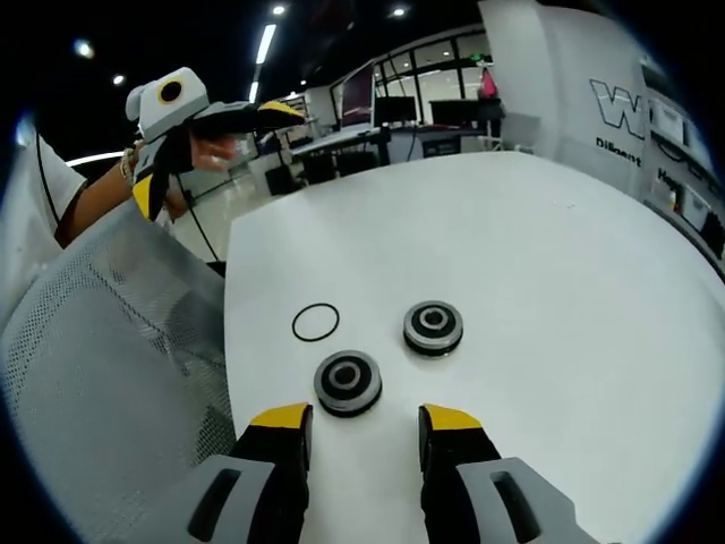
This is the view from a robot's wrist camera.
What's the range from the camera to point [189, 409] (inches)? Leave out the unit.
5.5
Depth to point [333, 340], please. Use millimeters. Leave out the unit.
185
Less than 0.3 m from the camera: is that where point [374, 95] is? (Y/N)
N
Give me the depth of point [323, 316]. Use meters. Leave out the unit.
0.207
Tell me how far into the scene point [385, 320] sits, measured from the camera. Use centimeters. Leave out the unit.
19.2
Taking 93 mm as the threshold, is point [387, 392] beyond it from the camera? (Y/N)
Y
